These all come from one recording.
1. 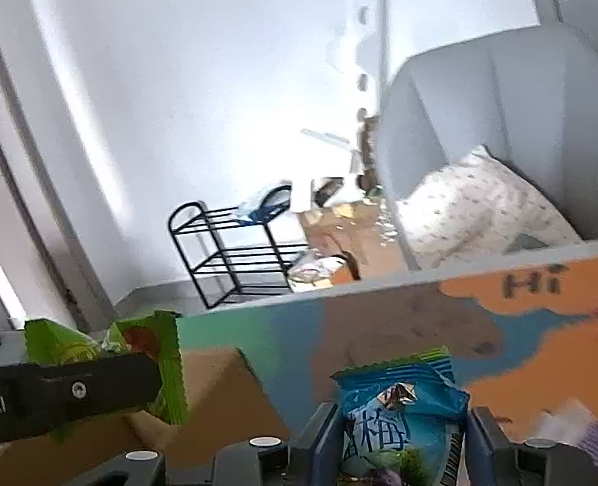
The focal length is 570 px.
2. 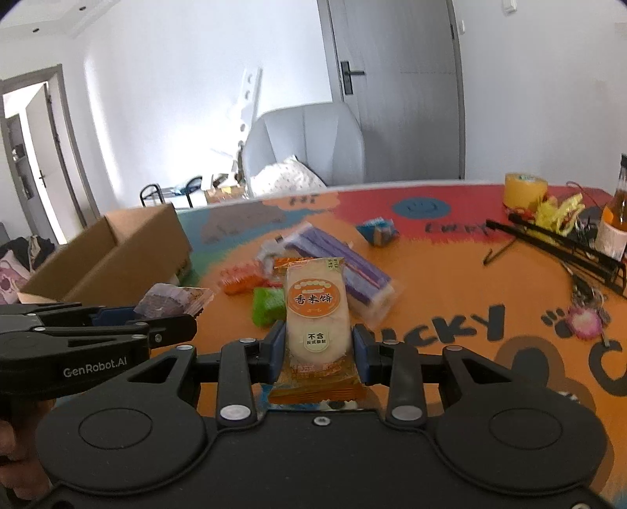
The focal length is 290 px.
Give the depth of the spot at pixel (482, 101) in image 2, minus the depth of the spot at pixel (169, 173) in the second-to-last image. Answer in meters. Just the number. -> -1.36
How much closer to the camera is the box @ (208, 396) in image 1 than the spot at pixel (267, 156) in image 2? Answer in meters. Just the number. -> 0.80
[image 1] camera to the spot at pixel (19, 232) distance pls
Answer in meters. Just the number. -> 3.02
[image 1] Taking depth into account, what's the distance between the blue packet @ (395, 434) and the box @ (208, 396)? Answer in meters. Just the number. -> 0.19
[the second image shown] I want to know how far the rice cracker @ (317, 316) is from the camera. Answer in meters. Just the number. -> 0.13
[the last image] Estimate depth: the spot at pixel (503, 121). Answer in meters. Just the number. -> 1.11
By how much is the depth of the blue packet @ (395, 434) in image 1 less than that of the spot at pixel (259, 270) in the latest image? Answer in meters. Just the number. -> 0.20
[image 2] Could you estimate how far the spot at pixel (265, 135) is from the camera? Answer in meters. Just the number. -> 1.09
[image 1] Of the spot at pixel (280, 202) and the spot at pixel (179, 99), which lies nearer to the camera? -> spot at pixel (280, 202)
